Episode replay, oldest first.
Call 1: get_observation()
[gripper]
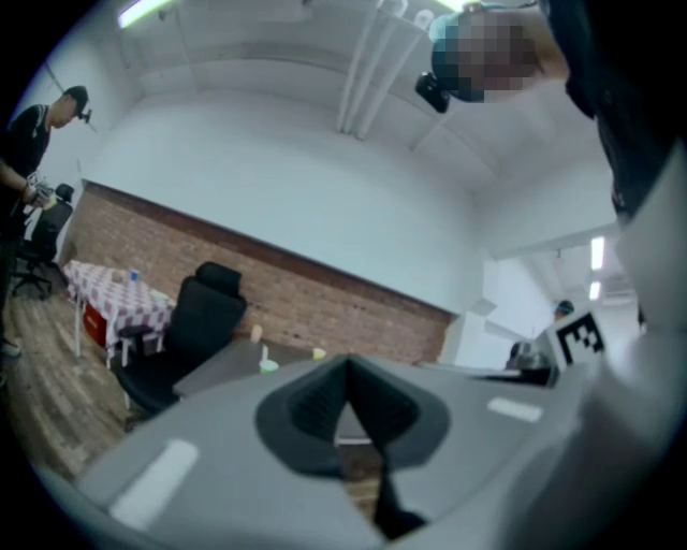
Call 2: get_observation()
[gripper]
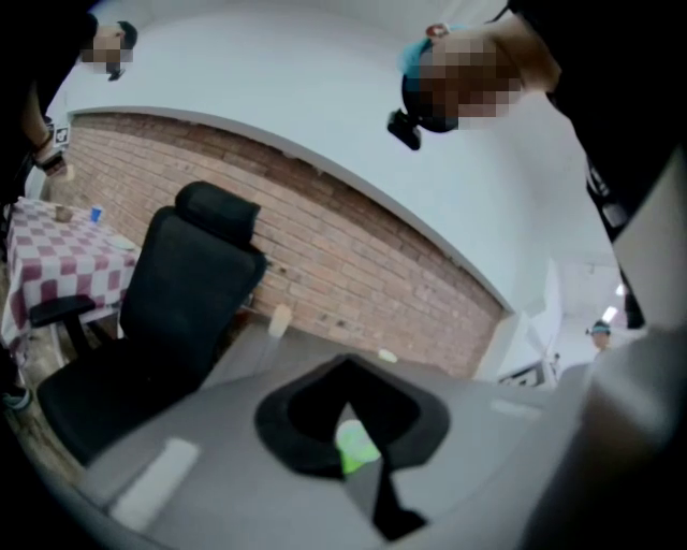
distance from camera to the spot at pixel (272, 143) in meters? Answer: 0.52m
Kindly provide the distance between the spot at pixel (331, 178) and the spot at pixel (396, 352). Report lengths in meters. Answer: 0.94m
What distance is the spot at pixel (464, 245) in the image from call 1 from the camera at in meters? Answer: 1.55m
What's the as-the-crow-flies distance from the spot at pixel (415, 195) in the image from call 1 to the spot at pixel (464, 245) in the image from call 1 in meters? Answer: 0.78m
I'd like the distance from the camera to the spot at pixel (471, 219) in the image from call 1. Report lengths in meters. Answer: 1.66m
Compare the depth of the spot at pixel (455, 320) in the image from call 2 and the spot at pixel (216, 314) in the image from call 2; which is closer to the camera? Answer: The spot at pixel (216, 314) in the image from call 2
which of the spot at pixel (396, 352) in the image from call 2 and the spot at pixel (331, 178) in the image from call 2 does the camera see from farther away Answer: The spot at pixel (396, 352) in the image from call 2
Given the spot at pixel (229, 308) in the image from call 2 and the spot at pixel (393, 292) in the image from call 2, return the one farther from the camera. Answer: The spot at pixel (393, 292) in the image from call 2
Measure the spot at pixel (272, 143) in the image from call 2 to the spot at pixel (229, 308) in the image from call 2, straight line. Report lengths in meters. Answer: 0.65m
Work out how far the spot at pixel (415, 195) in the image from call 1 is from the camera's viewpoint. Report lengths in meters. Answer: 1.42m
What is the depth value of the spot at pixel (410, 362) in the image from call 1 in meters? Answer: 1.37m
